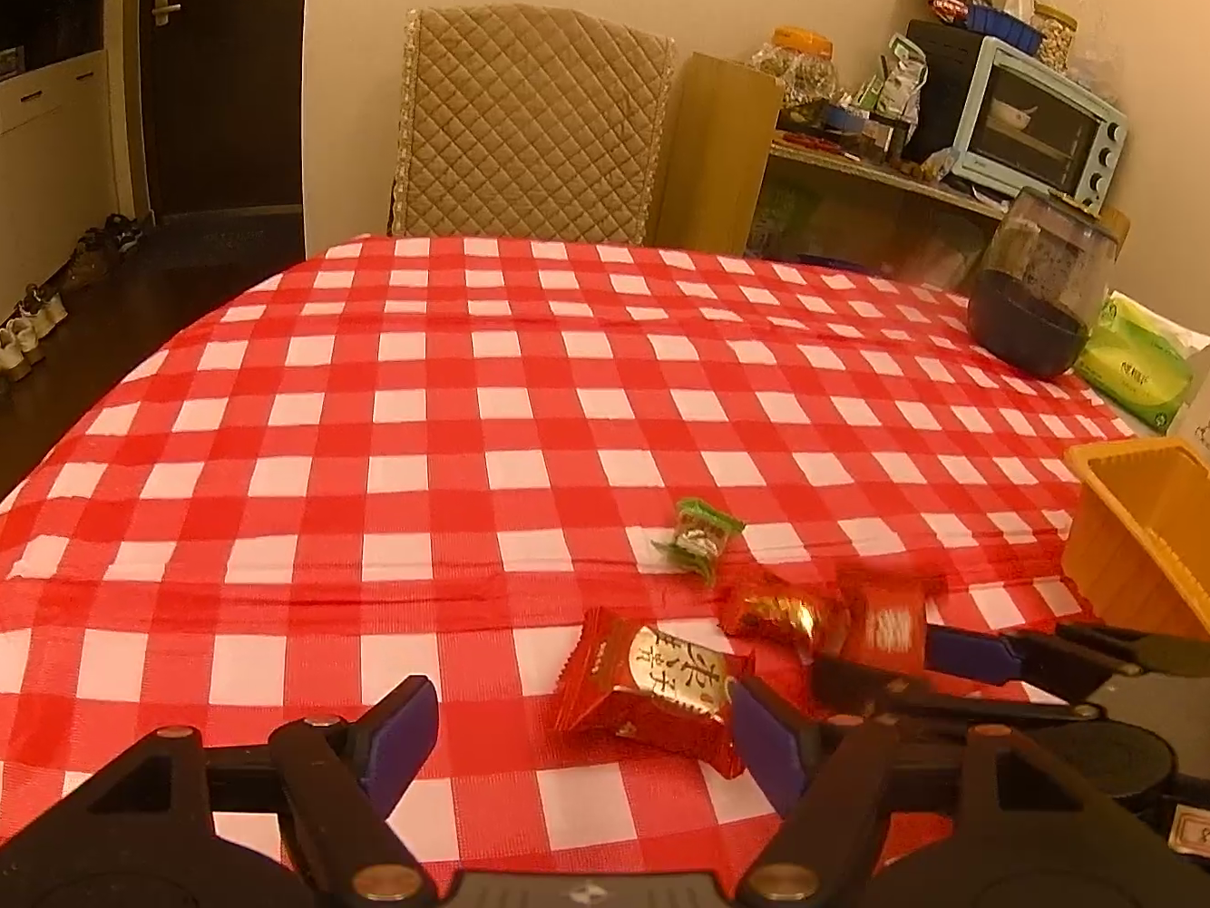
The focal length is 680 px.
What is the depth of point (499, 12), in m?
0.810
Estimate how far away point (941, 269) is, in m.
1.191
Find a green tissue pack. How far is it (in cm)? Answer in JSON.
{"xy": [1136, 353], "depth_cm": 50.9}
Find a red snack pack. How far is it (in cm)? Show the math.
Pixel: (631, 680)
Edge pixels: (646, 742), (674, 636)
Size in pixels = √((674 - 646)² + (742 - 636)²) = 110 px
Physical size ≈ 3.6 cm
Distance from the camera = focal length · physical size / size in pixels = 680 · 3.6 / 110 = 22.3 cm
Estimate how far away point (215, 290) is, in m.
1.940
